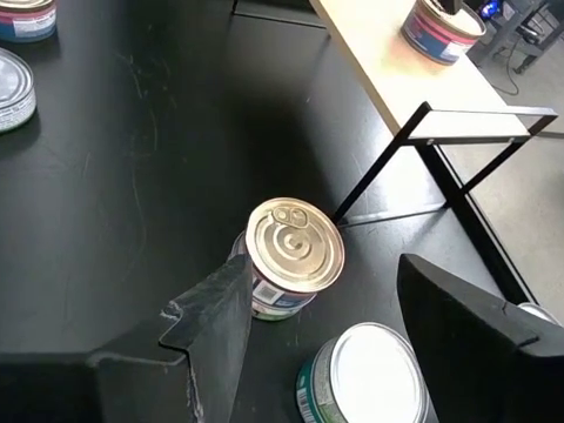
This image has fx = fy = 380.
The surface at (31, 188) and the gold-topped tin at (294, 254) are 23.6 cm apart.
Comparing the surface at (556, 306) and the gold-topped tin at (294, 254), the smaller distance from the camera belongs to the gold-topped tin at (294, 254).
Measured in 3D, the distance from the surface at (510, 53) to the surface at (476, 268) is 345.3 cm.
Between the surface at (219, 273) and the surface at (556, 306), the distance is 215.4 cm.
